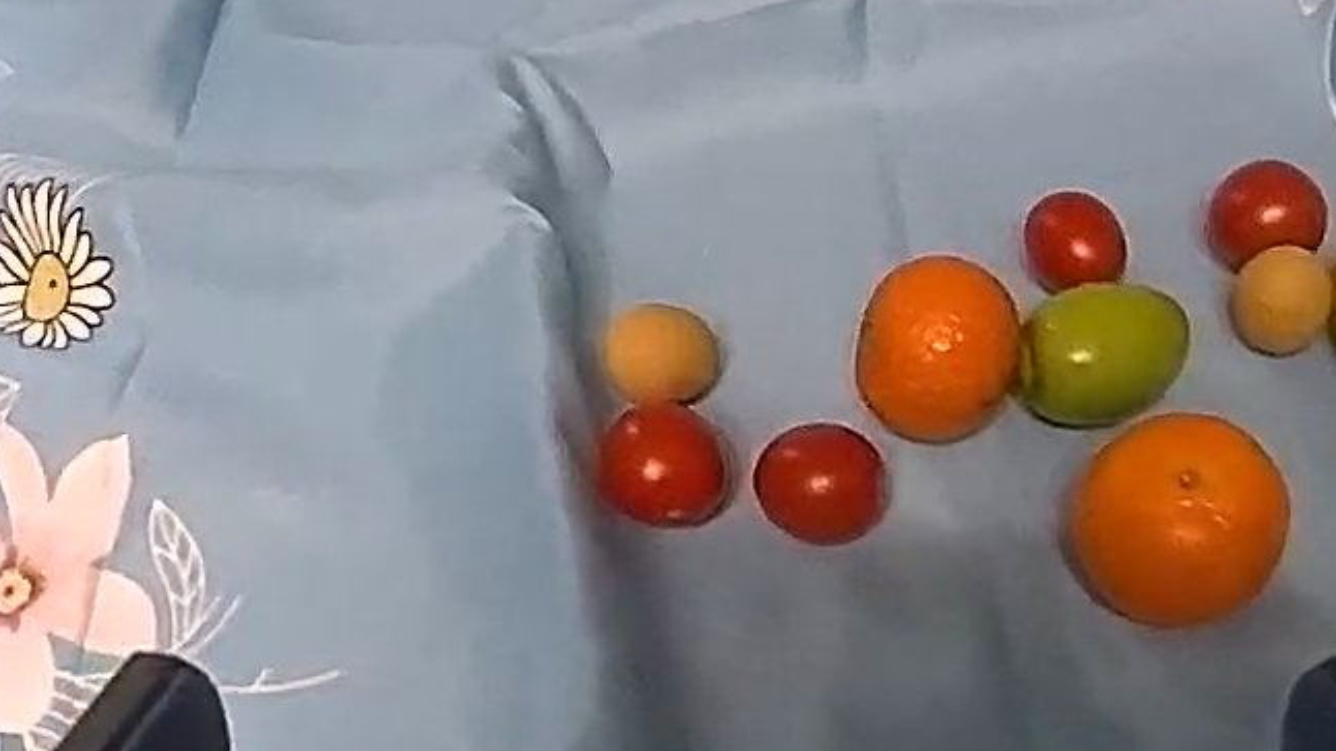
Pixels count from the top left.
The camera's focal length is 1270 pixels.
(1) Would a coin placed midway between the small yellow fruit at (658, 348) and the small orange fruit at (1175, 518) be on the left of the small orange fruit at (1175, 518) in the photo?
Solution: yes
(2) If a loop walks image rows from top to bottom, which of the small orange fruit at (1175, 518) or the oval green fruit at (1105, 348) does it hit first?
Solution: the oval green fruit
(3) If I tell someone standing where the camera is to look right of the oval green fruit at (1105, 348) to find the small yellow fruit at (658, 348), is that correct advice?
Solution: no
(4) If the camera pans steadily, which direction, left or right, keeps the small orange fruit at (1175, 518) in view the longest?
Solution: right
